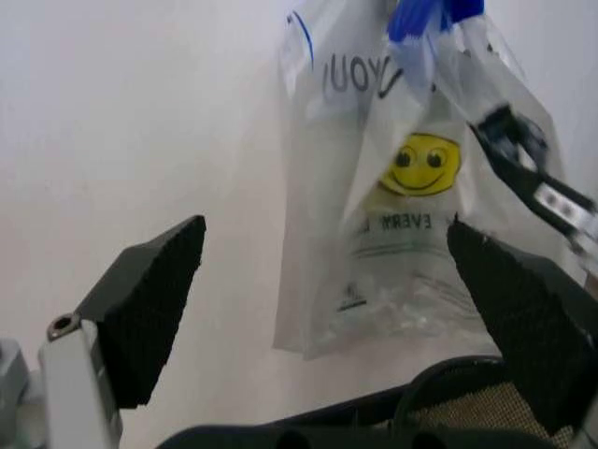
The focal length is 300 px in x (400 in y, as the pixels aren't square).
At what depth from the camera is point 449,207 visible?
412 millimetres

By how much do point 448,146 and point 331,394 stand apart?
356 millimetres

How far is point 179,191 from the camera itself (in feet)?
1.301

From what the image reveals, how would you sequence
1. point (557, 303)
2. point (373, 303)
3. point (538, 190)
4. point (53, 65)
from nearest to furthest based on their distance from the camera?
point (557, 303) < point (538, 190) < point (53, 65) < point (373, 303)

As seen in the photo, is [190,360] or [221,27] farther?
[190,360]

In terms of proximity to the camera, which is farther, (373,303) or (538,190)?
(373,303)

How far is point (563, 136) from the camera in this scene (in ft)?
1.731

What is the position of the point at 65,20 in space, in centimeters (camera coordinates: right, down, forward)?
(-25.0, -16.7, 32.5)

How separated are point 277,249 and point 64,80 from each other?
0.973 feet

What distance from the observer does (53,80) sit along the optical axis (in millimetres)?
335

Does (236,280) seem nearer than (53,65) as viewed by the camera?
No

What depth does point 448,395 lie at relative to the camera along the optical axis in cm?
60.7

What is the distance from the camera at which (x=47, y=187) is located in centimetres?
35.9

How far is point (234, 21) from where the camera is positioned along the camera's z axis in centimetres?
36.5

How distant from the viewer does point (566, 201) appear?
0.230 meters

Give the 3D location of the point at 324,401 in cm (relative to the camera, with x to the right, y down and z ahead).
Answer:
(4.9, 23.1, 53.0)

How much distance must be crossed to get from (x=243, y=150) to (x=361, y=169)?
15.8 centimetres

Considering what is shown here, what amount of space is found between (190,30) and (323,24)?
0.517 feet

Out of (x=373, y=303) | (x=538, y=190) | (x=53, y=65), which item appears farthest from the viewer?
(x=373, y=303)

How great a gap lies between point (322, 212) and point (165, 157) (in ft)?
0.684

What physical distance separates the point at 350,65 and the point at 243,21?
0.137m

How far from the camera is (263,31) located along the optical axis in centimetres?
37.4

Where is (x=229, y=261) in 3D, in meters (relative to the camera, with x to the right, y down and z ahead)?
(-0.097, 0.038, 0.436)
